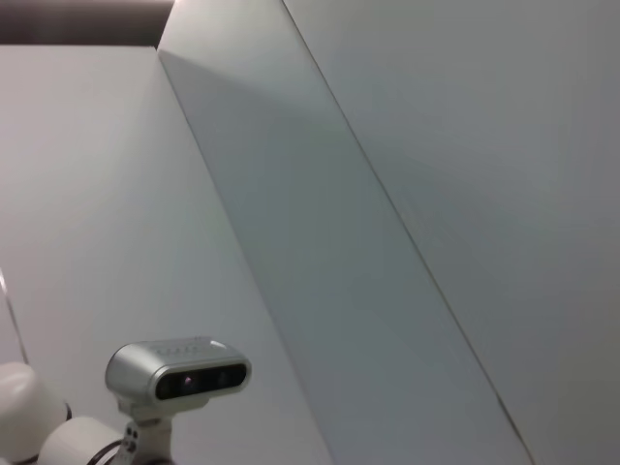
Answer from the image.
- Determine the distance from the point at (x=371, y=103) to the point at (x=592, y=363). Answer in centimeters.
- around 40.7 centimeters
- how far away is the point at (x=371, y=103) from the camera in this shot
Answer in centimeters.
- around 77.3 centimeters
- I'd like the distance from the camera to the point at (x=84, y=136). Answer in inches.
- around 41.6 inches
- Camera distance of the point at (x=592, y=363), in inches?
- around 23.4 inches
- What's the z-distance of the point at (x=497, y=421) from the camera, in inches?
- around 27.5 inches
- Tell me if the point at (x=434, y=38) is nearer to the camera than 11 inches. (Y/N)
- N
